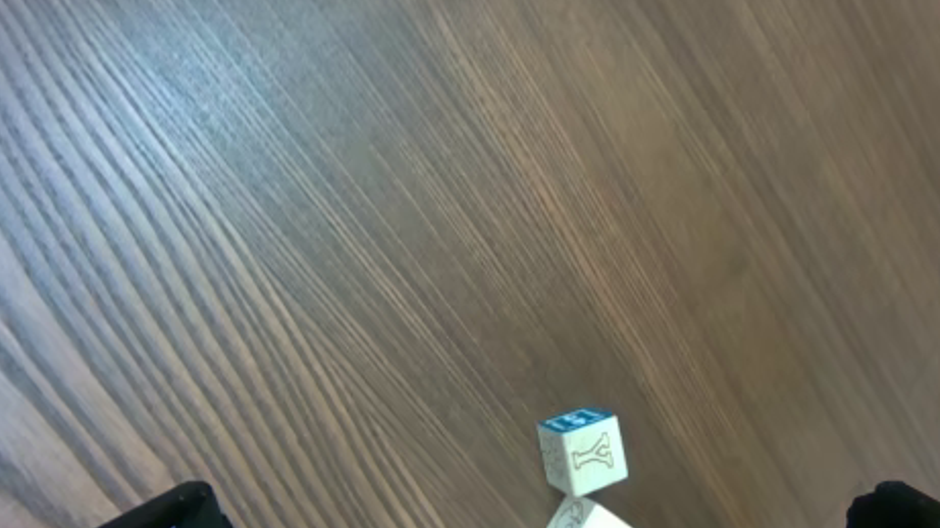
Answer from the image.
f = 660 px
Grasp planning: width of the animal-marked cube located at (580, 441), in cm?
Just about 3.8 cm.

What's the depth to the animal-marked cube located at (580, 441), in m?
Maybe 0.298 m.

